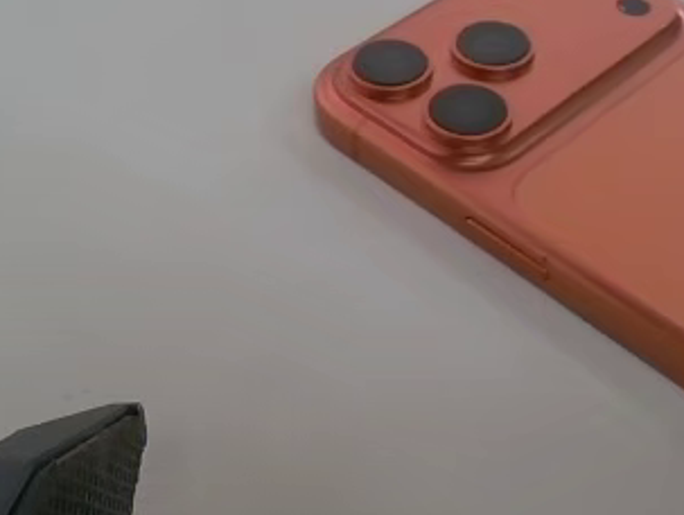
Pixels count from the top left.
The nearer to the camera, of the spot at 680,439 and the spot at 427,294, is the spot at 680,439.
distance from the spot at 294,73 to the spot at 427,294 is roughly 2.6 in
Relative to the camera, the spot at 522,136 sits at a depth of 6.5 in.
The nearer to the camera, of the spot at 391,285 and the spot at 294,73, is the spot at 391,285.
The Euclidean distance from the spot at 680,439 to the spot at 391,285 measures 2.1 in.
